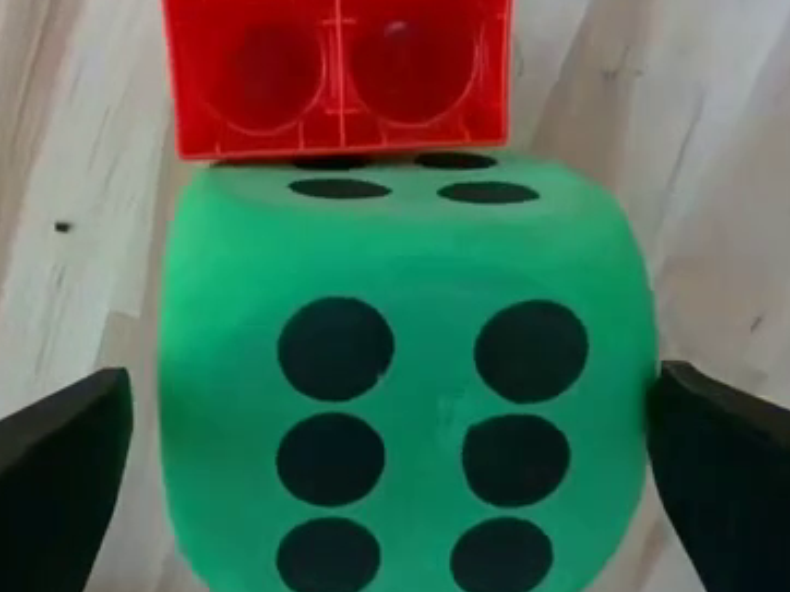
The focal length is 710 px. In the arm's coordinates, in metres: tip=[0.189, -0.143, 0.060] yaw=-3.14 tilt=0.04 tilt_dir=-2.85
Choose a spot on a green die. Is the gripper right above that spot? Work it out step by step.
Green die: at (402, 420)
Going straight down, the gripper lands at: (385, 394)
Offset right in the image ≈ 0.001 m
Offset up in the image ≈ 0.002 m
Image right, in the arm's axes = (cos(yaw), sin(yaw)) = (cos(-3.14), sin(-3.14)) = (-1.000, -0.002)
Image up, in the arm's axes = (-sin(yaw), cos(yaw)) = (0.002, -1.000)
Move = offset right × image right + offset up × image up = 0.001 × (-1.000, -0.002) + 0.002 × (0.002, -1.000) = (-0.001, -0.002) m
New position = tip + move = (0.189, -0.143) + (-0.001, -0.002) = (0.188, -0.145) m
Distance to move = √((-0.001)² + (-0.002)²) = 0.002 m
Lined up (within 0.02 m)? 0.002 < 0.02, so yes
